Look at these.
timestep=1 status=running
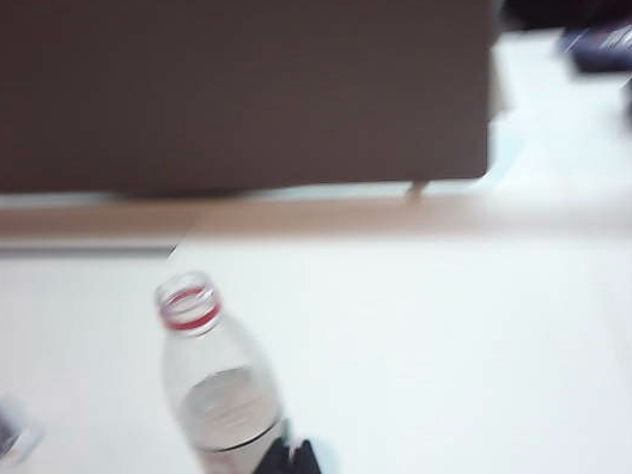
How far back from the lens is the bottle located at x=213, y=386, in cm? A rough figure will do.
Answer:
30 centimeters
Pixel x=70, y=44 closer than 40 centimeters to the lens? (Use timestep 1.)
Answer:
no
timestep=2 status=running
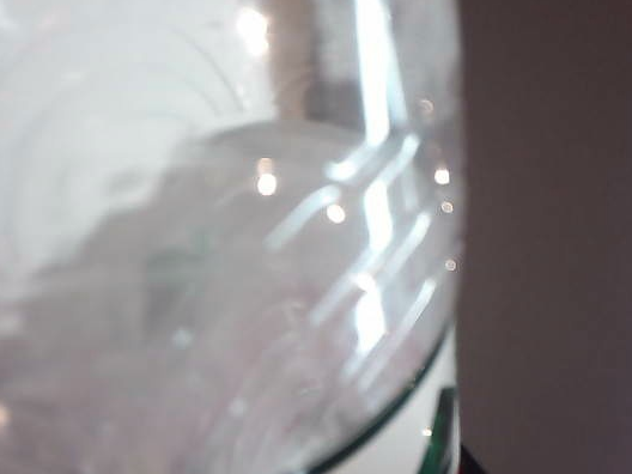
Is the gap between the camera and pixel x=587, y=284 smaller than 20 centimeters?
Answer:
no
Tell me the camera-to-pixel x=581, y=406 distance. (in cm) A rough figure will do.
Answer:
36 centimeters
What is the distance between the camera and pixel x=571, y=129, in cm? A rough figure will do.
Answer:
35 centimeters
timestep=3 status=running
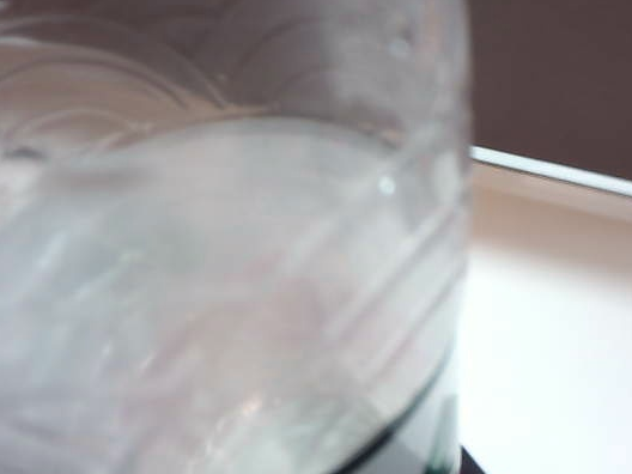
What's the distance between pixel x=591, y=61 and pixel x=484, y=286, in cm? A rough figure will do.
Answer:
17 centimeters
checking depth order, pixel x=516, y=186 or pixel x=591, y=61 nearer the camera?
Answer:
pixel x=591, y=61
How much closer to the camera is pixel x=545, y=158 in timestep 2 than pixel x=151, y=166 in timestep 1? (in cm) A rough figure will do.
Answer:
45 centimeters
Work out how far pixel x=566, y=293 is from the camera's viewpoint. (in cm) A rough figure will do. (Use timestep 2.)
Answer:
36 centimeters
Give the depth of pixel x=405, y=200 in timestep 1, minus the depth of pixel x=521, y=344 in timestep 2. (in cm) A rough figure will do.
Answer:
40 centimeters
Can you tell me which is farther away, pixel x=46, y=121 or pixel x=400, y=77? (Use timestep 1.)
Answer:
pixel x=46, y=121
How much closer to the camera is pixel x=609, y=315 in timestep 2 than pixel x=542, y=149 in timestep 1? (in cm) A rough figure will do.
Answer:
48 centimeters
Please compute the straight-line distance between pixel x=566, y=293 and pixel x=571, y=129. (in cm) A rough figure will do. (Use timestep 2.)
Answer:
11 centimeters
